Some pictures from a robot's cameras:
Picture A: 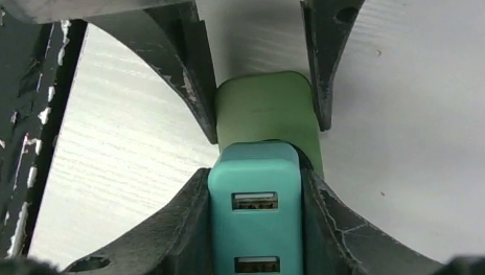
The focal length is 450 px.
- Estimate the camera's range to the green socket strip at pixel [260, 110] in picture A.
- Roughly 7.9 in.
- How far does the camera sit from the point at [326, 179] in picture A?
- Roughly 8.9 in.
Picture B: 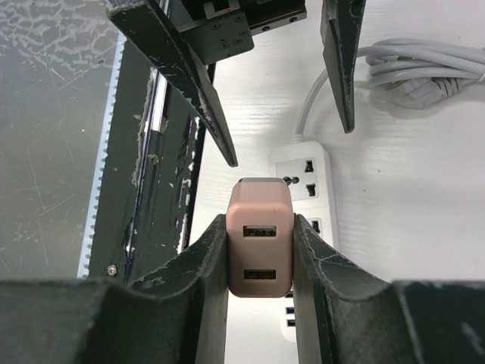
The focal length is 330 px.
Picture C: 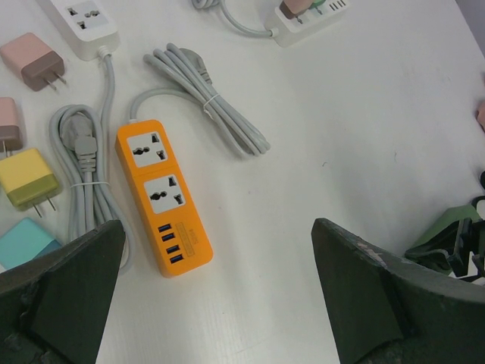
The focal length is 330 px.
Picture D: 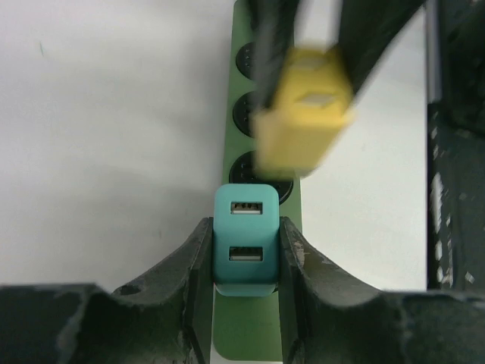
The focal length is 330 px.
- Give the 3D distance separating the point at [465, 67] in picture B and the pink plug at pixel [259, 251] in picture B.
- Roughly 8.4 in.
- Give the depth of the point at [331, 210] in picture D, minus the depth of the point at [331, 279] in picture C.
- 3.8 in.
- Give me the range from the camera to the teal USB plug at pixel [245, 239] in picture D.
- Roughly 4.8 in.
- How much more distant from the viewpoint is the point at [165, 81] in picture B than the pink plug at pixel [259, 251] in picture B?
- Roughly 9.6 in.
